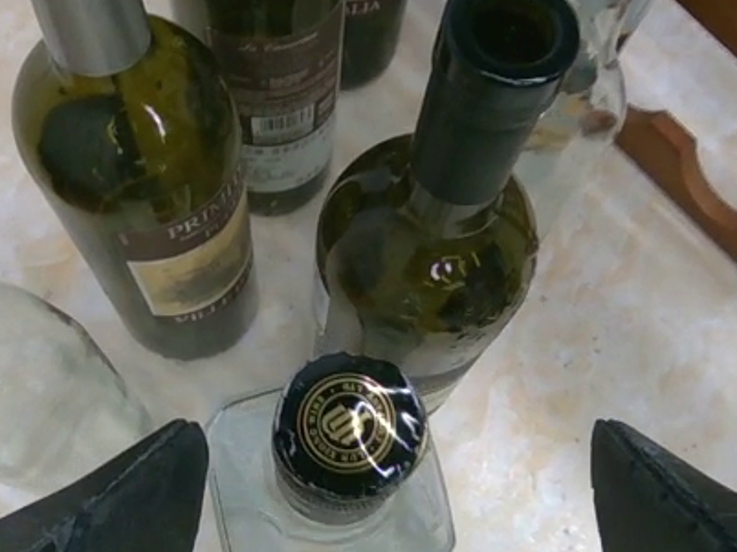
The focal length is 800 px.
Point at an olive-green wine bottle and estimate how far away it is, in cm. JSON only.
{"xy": [121, 105], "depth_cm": 23.4}
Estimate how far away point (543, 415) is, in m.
0.44
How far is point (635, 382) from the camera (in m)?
0.46
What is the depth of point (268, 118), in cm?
35.8
